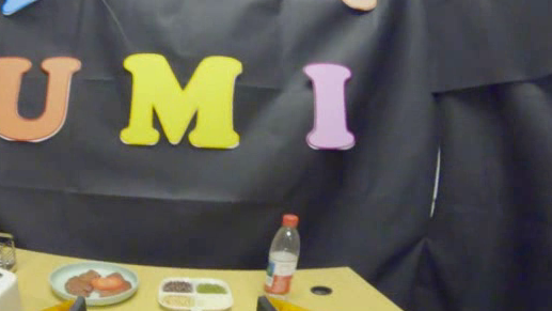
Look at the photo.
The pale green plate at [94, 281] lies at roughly 24.8 inches from the camera.
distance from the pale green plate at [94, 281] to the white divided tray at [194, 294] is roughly 8.9 inches
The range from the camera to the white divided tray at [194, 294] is 27.0 inches.
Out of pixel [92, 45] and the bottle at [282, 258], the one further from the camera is pixel [92, 45].
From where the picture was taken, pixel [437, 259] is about 41.8 inches away.
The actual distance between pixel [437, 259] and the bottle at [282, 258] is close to 27.6 inches.
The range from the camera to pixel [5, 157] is 30.8 inches.
